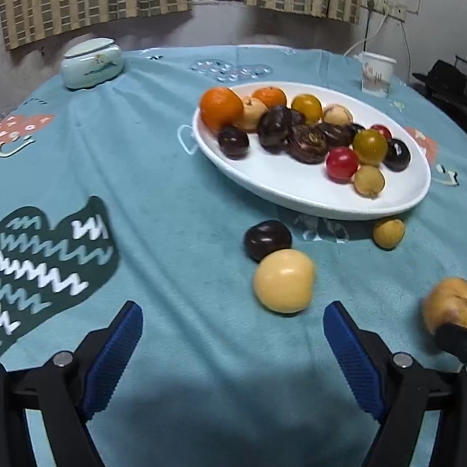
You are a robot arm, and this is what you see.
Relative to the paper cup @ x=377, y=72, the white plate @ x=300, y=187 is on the left in the image.
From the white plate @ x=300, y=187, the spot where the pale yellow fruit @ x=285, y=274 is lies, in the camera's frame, 3.0 cm to the left, 6.2 cm down and 8.4 cm back.
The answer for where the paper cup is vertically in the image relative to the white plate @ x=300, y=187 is up.
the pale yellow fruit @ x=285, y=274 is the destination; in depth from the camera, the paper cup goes closer
